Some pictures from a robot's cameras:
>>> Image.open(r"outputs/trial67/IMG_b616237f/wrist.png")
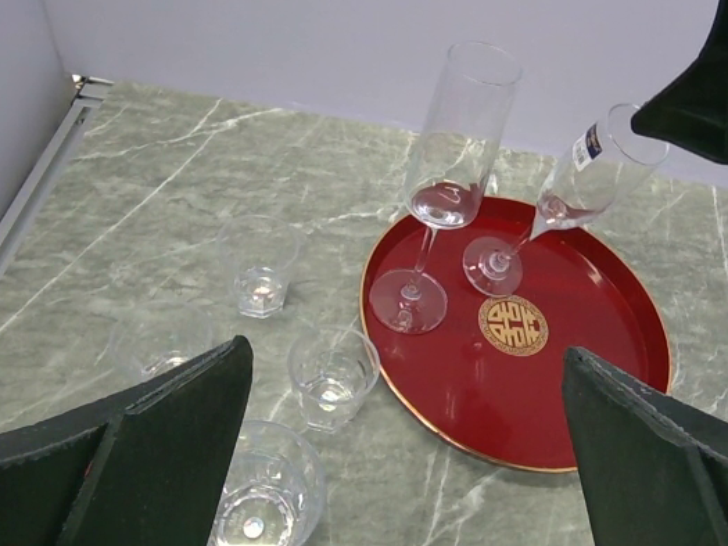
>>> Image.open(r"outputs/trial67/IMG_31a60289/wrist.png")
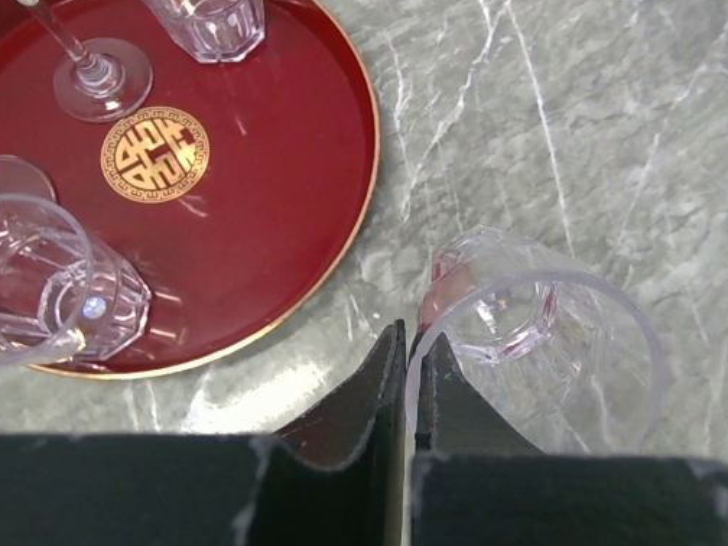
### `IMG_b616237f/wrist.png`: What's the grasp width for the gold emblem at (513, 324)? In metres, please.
0.070

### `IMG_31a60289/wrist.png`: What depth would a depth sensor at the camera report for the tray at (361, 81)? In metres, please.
0.385

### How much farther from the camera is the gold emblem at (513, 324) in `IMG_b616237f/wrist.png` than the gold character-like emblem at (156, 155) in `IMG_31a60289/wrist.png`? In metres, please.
0.146

